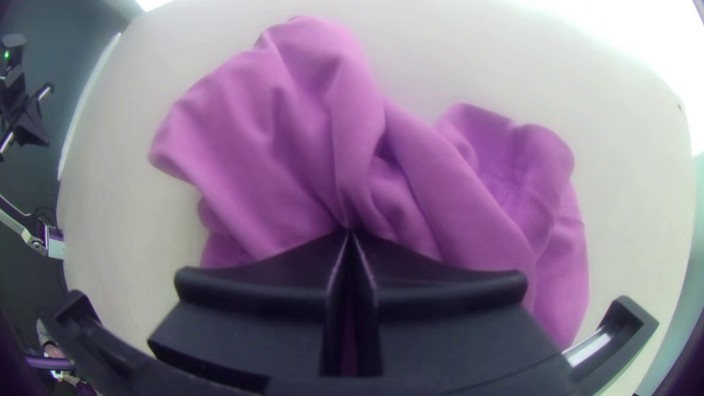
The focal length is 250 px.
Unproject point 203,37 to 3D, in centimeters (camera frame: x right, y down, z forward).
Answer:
(-12.6, -11.1, 16.4)

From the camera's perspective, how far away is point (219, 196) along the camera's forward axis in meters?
0.107

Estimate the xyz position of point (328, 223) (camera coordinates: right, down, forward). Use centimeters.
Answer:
(-1.0, 2.4, 10.7)

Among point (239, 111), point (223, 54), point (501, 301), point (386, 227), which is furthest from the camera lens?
point (223, 54)

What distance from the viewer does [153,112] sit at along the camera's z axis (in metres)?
0.161

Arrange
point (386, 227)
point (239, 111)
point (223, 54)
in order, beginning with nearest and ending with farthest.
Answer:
point (386, 227)
point (239, 111)
point (223, 54)

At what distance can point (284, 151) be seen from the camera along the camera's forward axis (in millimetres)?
117

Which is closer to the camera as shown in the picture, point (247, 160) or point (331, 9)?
point (247, 160)

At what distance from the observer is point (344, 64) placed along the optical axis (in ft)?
0.382

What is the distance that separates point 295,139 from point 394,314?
9.4 cm

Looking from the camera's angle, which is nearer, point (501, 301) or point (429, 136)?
point (501, 301)

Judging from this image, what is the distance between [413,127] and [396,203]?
3.2 centimetres

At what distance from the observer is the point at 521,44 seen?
10.1cm

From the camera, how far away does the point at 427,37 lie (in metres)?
0.114

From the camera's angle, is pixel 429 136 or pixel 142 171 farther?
pixel 142 171

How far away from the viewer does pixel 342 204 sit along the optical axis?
0.104 metres

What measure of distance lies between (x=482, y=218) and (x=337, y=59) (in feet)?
0.326

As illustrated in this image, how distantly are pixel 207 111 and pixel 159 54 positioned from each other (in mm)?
167

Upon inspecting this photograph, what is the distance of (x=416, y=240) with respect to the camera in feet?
0.307

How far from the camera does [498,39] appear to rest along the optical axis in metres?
0.105

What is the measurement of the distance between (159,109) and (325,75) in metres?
0.151

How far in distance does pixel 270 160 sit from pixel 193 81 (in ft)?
0.342

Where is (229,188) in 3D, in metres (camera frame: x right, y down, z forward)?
(-0.059, 0.010, 0.110)
